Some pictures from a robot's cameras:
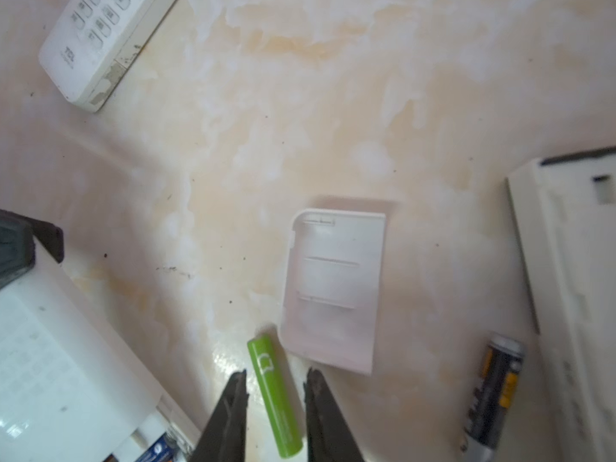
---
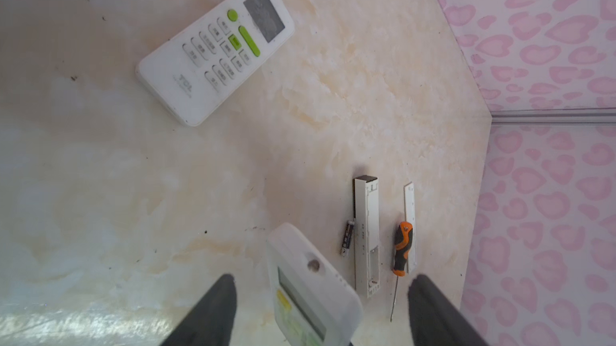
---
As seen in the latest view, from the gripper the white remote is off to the left.
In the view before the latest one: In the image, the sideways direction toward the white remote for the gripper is left.
